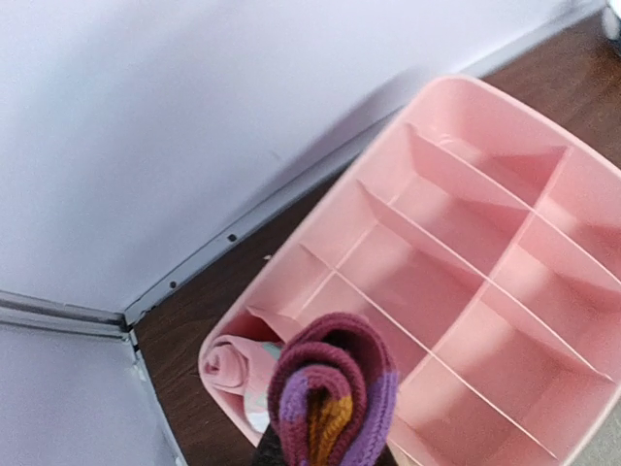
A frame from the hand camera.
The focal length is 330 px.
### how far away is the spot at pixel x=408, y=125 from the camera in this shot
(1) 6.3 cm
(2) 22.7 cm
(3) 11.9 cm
2

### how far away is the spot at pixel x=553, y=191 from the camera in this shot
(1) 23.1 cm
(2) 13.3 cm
1

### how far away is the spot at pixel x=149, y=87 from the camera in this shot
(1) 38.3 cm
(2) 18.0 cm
2

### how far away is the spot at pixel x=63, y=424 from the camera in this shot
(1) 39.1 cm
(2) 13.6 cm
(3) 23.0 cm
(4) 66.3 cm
3

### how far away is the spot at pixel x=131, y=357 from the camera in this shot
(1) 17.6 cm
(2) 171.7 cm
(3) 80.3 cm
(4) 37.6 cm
4

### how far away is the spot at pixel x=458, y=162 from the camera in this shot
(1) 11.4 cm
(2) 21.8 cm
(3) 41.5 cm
2

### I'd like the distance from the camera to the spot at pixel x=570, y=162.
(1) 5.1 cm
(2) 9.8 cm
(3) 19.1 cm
3

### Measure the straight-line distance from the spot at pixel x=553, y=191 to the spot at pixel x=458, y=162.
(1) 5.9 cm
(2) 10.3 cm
2

